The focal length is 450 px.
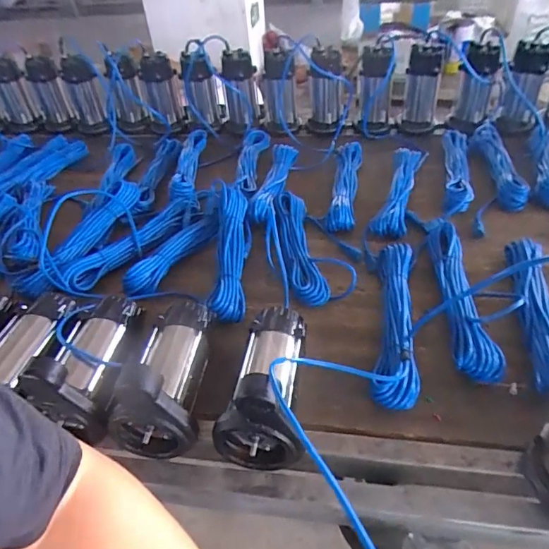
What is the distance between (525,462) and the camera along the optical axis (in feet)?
1.954

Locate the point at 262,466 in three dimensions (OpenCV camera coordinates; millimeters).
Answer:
(-17, 266, 629)

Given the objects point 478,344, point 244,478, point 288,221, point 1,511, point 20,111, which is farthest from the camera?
point 20,111

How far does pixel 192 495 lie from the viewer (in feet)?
2.038

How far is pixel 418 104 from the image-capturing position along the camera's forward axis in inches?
48.93

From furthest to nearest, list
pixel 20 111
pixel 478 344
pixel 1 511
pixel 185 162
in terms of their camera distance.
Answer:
pixel 20 111
pixel 185 162
pixel 478 344
pixel 1 511

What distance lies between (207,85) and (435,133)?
650 millimetres

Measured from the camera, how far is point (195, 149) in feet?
4.115

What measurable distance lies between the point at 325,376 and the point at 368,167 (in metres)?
0.676

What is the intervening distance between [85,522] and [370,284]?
2.170 ft

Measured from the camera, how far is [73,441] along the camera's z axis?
0.348 m

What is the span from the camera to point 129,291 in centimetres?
87.0

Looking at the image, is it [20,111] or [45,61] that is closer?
[45,61]

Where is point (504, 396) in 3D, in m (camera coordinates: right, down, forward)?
(0.338, 0.180, 0.669)

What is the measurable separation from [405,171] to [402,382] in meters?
0.610

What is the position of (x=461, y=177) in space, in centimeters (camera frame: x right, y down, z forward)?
(42.7, -22.1, 103.4)

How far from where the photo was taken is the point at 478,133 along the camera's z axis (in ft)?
3.951

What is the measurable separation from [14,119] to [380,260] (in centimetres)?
125.1

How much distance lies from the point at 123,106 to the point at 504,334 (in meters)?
1.179

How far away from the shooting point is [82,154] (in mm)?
1451

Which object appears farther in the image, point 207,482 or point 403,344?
point 403,344

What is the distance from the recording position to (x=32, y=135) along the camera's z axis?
4.680 ft

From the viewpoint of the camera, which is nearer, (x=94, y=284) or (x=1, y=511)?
(x=1, y=511)
